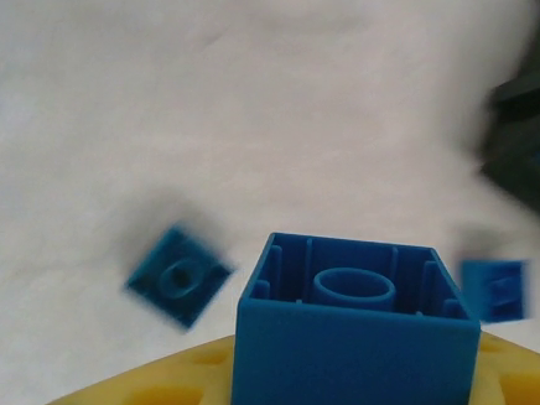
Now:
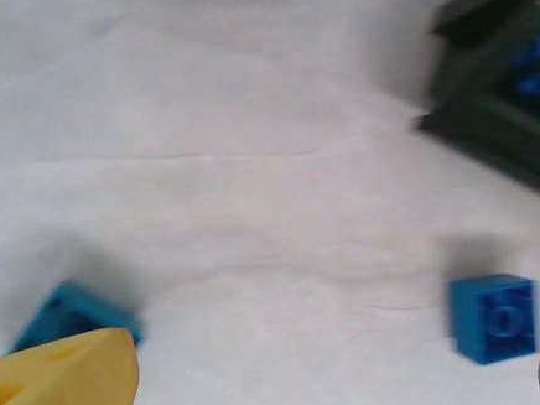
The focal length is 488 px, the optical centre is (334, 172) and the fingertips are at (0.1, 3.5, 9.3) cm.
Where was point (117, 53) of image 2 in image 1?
[219, 59]
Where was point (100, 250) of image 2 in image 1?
[196, 205]
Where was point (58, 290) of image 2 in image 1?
[168, 229]
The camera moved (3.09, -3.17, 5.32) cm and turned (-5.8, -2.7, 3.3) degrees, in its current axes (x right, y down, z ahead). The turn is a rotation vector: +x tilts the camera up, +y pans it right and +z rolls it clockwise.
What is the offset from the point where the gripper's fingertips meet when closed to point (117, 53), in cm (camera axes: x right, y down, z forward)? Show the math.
Match in image 1: (219, 59)
Lens distortion: small
With the camera's turn undone = (219, 59) rotated by (5.8, 2.7, -3.3) degrees = (232, 13)
Parallax in x = 232 - 117 = 115 px
Pixels from centre = 232 - 334 = -102 px
Depth = (focal length · move right - pixels from centre · move ahead) / parallax = (488 · 3.09 - (-102) · 5.32) / 115 = (1507.92 - (-542.64)) / 115 = 2050.56 / 115 = 17.8 cm
Right of the camera = (x - centre x) · depth / focal length = (117 - 334) · 17.8 / 488 = -7.9 cm
Down from the camera = (y - centre y) · depth / focal length = (53 - 172) · 17.8 / 488 = -4.3 cm
From the fingertips = (right, down, depth) - fingertips = (-7.9, -4.3, 17.8) - (0.1, 3.5, 9.3) = (-8.0, -7.8, 8.5) cm
Between the fingers? no
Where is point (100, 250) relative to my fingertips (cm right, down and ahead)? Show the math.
Match in image 1: (196, 205)
Lens distortion: small
With the camera's turn undone = (196, 205) rotated by (5.8, 2.7, -3.3) degrees = (222, 163)
Parallax in x = 222 - 100 = 122 px
Pixels from centre = 222 - 334 = -112 px
Depth = (focal length · move right - pixels from centre · move ahead) / parallax = (488 · 3.09 - (-112) · 5.32) / 122 = (1507.92 - (-595.84)) / 122 = 2103.76 / 122 = 17.2 cm
Right of the camera = (x - centre x) · depth / focal length = (100 - 334) · 17.2 / 488 = -8.2 cm
Down from the camera = (y - centre y) · depth / focal length = (250 - 172) · 17.2 / 488 = 2.7 cm
From the fingertips = (right, down, depth) - fingertips = (-8.2, 2.7, 17.2) - (0.1, 3.5, 9.3) = (-8.3, -0.8, 7.9) cm
Between the fingers? no
